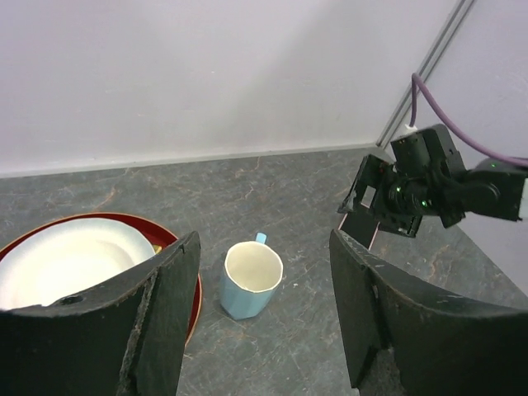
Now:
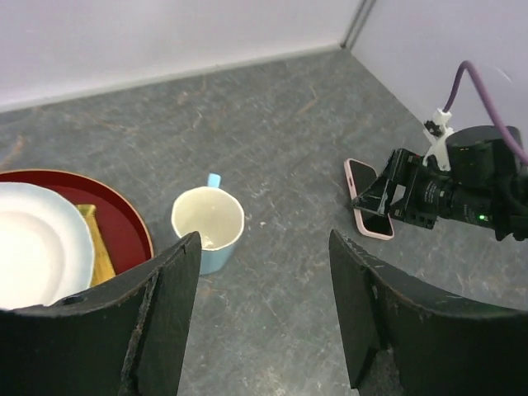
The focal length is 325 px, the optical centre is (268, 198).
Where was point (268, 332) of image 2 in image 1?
[291, 383]
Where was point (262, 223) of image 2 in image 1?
[295, 285]
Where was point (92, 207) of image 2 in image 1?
[159, 248]
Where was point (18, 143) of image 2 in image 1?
[111, 193]
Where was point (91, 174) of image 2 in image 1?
[161, 223]
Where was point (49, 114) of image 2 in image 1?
[137, 174]
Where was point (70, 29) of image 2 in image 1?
[167, 115]
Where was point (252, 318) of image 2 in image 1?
[278, 368]
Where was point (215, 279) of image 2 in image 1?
[249, 326]
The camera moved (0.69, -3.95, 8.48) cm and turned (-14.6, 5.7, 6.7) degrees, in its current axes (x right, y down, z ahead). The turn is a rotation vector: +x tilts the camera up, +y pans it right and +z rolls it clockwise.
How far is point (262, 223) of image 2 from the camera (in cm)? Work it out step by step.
In image 1: (295, 285)
Lens distortion: small
With the camera's turn undone = (295, 285) rotated by (14.6, -5.7, -6.7) degrees = (267, 198)
Disparity in y = 198 - 223 = -25 px
Pixels from centre = 198 - 198 = 0 px
Depth = (focal length * move down - pixels from centre * move ahead) / disparity = (325 * (-3.95) - 0 * 8.48) / (-25) = (-1283.75 - 0) / (-25) = -1283.75 / (-25) = 51.4 cm
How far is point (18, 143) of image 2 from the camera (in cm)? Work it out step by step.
In image 1: (111, 193)
Lens distortion: small
With the camera's turn undone = (111, 193) rotated by (14.6, -5.7, -6.7) degrees = (59, 128)
Disparity in x = 59 - 18 = 41 px
Pixels from centre = 59 - 268 = -209 px
Depth = (focal length * move right - pixels from centre * move ahead) / disparity = (325 * 0.69 - (-209) * 8.48) / 41 = (224.25 - (-1772.32)) / 41 = 1996.57 / 41 = 48.7 cm
